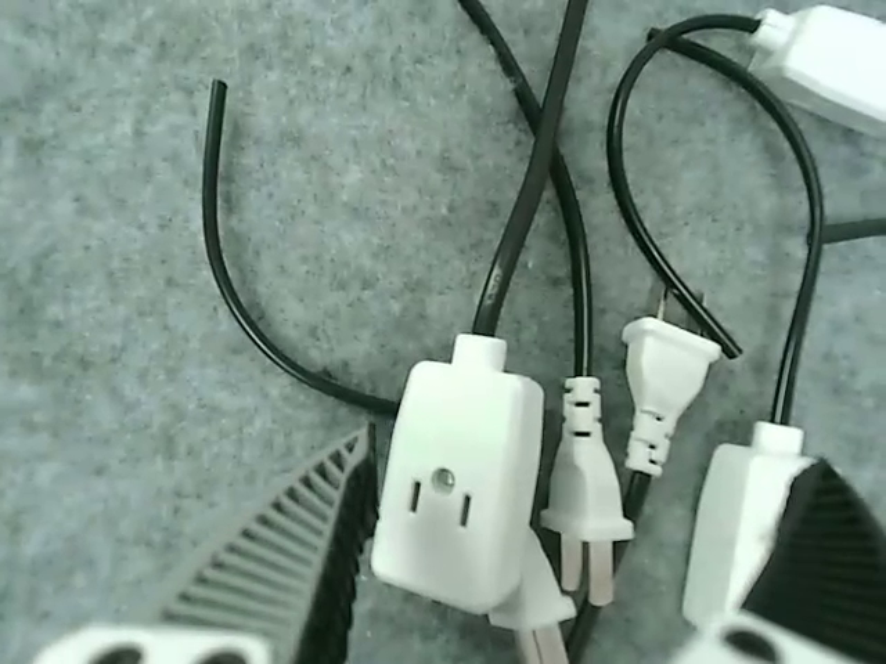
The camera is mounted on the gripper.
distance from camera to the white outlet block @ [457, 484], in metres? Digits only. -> 0.12
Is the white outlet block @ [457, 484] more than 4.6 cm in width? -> No.
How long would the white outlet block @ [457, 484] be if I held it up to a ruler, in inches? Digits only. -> 2
